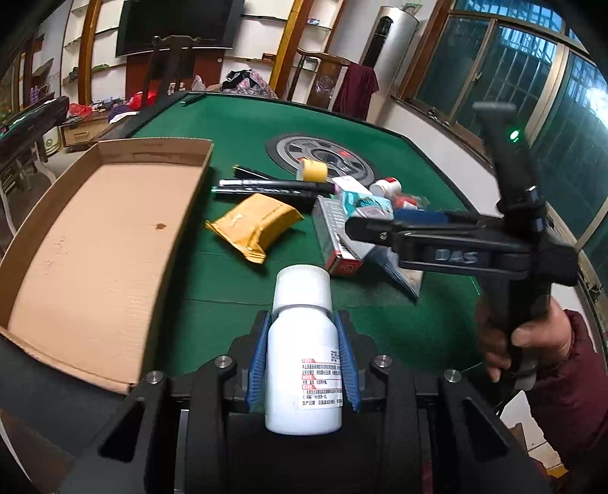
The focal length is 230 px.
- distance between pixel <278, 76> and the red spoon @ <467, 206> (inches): not found
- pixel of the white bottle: <304, 360>
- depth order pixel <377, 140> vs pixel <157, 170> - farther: pixel <377, 140>
